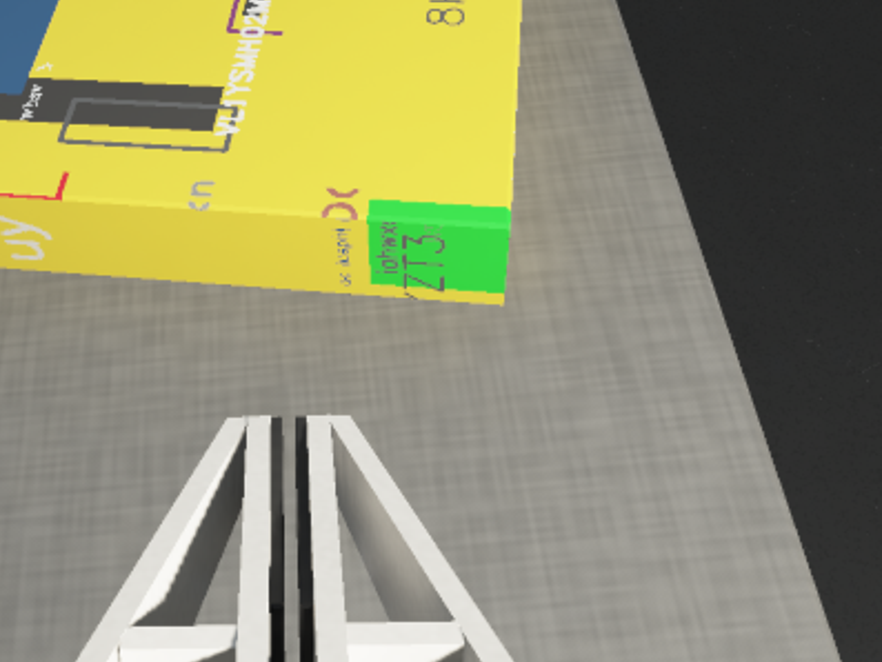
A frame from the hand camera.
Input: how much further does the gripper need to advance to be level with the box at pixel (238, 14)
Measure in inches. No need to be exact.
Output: 7 in.
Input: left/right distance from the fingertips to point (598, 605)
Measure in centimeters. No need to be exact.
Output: 5 cm right.
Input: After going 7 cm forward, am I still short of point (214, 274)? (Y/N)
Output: Y.
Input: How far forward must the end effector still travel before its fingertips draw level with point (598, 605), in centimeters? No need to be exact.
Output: 7 cm.
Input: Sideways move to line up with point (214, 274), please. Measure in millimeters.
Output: 15 mm left.
